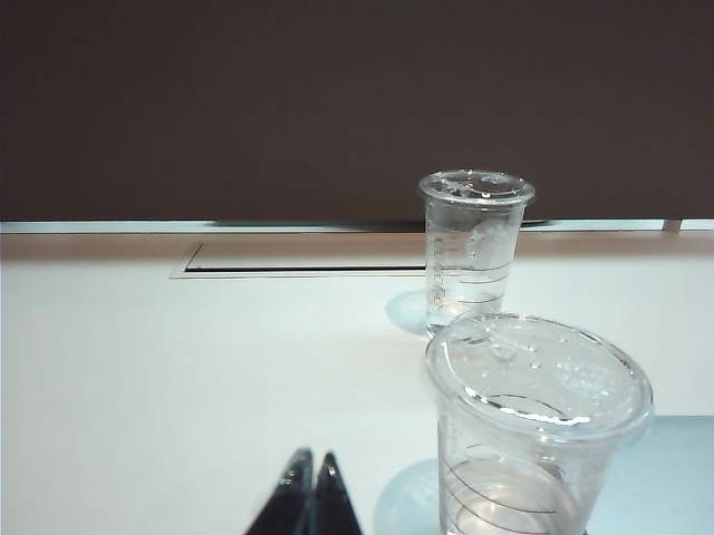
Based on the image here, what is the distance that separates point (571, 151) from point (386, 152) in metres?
0.25

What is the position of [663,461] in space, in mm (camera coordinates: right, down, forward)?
(183, 119, 314)

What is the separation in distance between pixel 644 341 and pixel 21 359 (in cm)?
55.9

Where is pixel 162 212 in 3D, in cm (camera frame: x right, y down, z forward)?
(-27.7, -7.7, 68.9)

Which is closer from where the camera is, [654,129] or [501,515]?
[501,515]

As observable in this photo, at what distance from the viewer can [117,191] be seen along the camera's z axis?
2.199ft

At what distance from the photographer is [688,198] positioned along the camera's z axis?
0.74 m

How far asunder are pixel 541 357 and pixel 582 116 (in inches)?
21.45

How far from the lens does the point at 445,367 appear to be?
22.0cm

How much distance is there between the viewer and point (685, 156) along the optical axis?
0.71 metres

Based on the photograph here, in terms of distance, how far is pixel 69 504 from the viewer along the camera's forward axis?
0.30 m

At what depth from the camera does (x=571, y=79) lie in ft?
2.12

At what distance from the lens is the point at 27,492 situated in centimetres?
30.7

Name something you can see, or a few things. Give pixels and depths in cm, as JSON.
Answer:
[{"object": "cup", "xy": [534, 428], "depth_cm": 19.4}]

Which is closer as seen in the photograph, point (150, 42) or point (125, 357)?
point (125, 357)

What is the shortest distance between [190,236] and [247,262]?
13.2 cm

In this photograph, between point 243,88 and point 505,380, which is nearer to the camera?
point 505,380

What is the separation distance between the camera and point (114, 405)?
38.2cm
